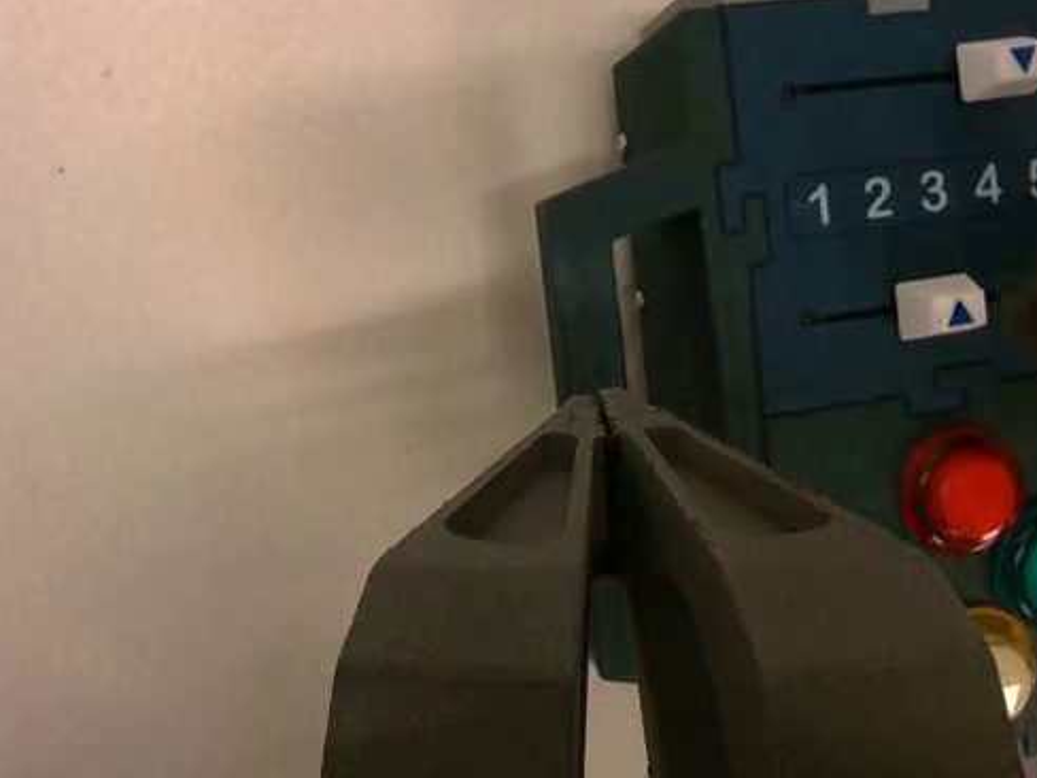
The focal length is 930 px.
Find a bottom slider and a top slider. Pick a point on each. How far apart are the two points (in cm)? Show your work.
Bottom slider: at (940, 309), depth ≈ 21.3 cm
Top slider: at (1001, 71), depth ≈ 21.2 cm
Difference across the image ≈ 5.7 cm
Depth difference = 21.3 - 21.2 = 0.1 cm
Distance = √(difference across the image² + depth difference²) = √(5.7² + 0.1²) = 5.7 cm
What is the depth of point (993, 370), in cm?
23.1
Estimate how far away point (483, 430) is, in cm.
30.0
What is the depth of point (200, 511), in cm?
28.9
